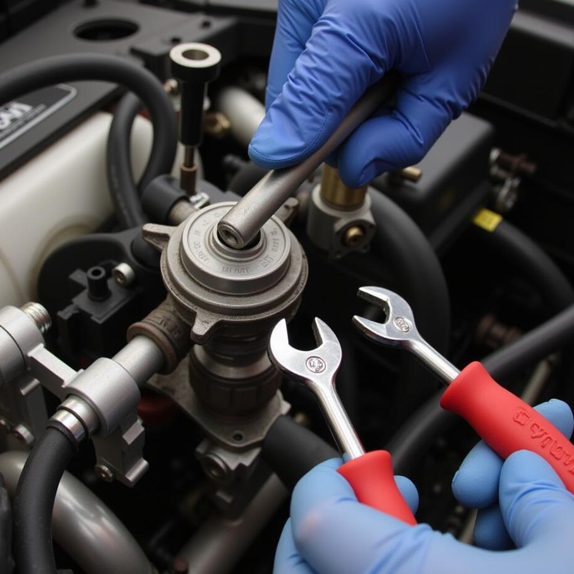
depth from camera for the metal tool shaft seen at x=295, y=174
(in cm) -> Depth: 47.8 cm.
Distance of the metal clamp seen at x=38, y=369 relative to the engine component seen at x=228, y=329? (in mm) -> It comes to 104 mm.
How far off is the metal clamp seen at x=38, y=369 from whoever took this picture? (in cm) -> I'd say 50.0 cm.
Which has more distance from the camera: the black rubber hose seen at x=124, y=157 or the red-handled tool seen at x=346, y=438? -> My answer is the black rubber hose.
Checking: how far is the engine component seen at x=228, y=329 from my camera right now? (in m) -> Maybe 0.474 m.
